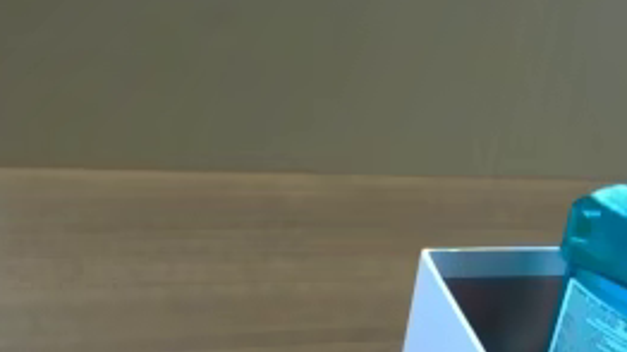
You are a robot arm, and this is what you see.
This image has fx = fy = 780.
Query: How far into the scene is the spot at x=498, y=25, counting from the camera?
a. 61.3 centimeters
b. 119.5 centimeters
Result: a
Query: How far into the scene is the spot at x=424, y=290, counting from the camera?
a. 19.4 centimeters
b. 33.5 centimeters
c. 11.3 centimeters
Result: b
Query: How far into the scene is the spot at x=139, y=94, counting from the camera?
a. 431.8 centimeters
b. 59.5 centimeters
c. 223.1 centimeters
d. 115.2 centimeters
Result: b
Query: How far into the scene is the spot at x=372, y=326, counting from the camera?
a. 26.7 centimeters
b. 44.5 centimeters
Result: b
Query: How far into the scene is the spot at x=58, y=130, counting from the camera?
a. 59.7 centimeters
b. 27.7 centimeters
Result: a
